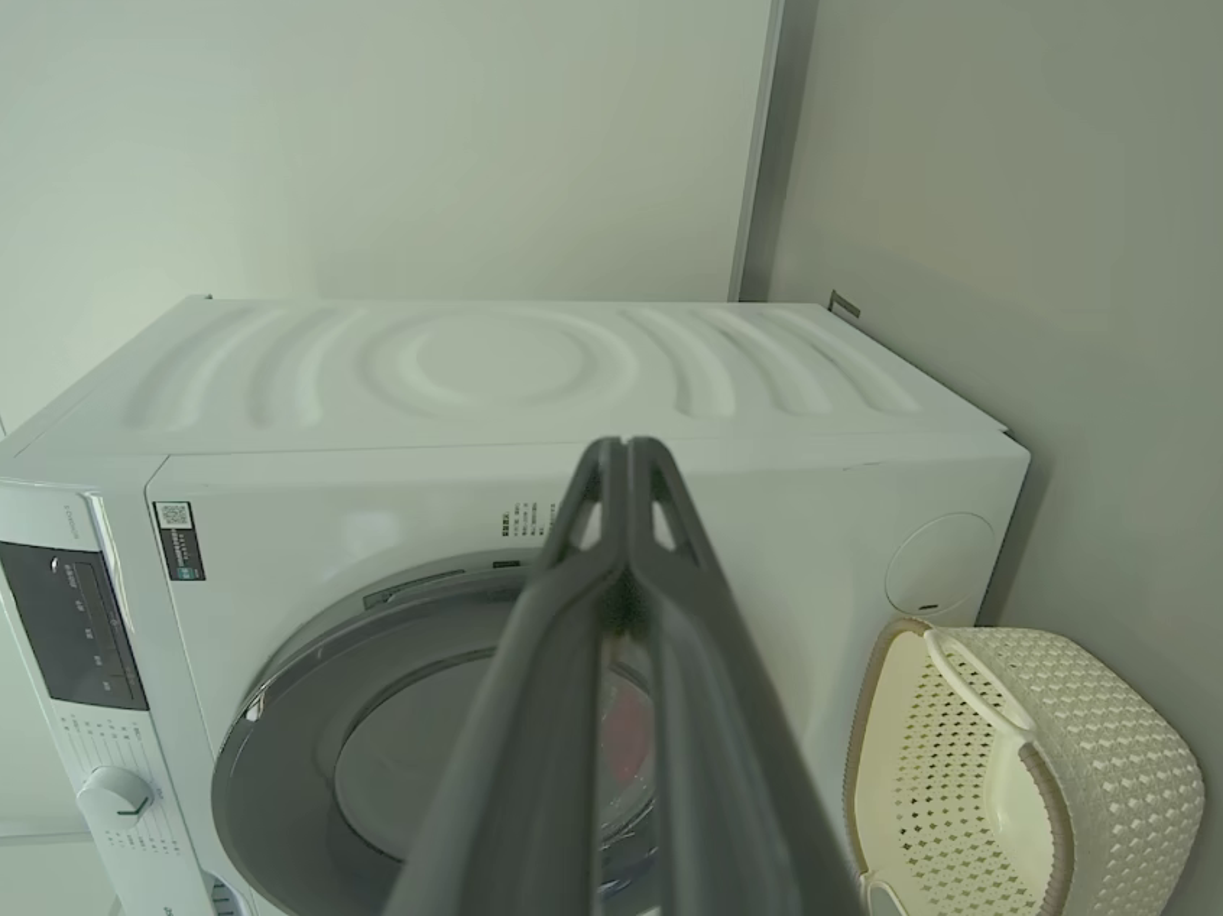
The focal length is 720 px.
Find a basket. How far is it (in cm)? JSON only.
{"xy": [996, 834], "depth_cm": 65.5}
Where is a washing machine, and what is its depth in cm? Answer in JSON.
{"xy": [263, 513], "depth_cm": 48.1}
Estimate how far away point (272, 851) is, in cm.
58.5
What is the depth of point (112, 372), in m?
0.616
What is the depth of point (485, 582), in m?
0.514
